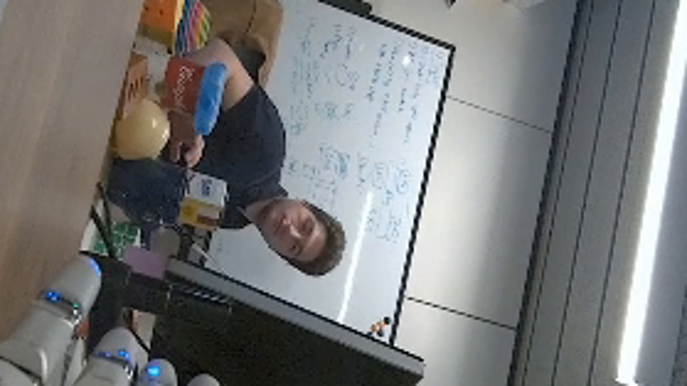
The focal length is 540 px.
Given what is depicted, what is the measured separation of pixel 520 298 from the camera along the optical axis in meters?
2.65

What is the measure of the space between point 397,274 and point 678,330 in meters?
0.97

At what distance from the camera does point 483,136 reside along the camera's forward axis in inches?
109.95

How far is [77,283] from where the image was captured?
143 millimetres

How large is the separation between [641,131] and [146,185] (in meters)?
2.03

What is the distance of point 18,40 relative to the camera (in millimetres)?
328

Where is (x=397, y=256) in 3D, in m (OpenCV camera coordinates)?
(0.219, 0.259, 2.320)

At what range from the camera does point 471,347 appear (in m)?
2.57

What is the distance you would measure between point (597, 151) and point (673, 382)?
3.301 ft

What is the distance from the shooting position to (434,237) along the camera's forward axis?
2.62 metres

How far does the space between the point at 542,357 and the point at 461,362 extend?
1.152 ft

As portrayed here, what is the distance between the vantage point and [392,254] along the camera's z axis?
231.7 cm

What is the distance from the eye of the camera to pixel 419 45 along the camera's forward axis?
263.4 centimetres

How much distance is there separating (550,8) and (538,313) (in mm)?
1408

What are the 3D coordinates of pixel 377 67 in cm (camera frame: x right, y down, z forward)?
(13.5, -48.7, 257.2)

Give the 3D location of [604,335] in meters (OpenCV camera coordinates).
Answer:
(0.959, 0.505, 2.101)

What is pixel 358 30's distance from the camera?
262.9cm

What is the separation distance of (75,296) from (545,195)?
110.62 inches
